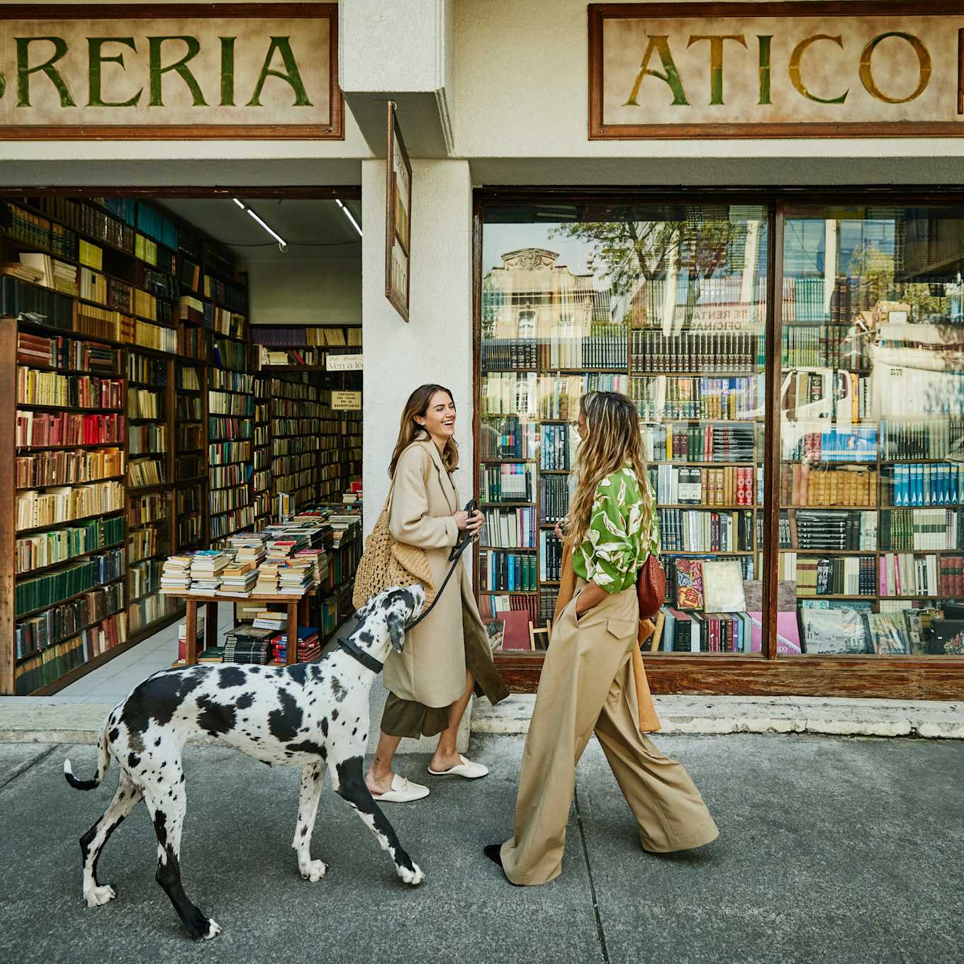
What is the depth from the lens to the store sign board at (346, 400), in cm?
775.4
